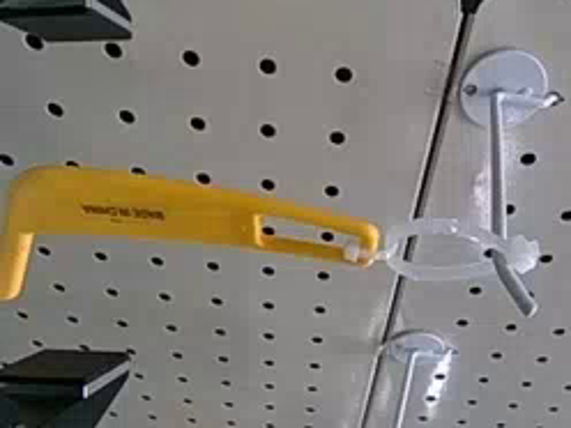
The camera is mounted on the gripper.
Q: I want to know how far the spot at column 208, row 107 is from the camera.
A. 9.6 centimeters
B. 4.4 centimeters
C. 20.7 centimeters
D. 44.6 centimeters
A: C
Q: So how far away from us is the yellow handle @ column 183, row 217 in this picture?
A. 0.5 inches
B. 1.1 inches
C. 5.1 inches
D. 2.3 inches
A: C
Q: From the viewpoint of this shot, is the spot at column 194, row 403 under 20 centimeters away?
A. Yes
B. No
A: B
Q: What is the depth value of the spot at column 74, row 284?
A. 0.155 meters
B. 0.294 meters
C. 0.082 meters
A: B
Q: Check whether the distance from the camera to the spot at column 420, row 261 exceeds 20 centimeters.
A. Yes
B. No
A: A
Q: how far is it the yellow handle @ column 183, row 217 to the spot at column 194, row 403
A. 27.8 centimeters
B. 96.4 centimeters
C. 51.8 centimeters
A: A
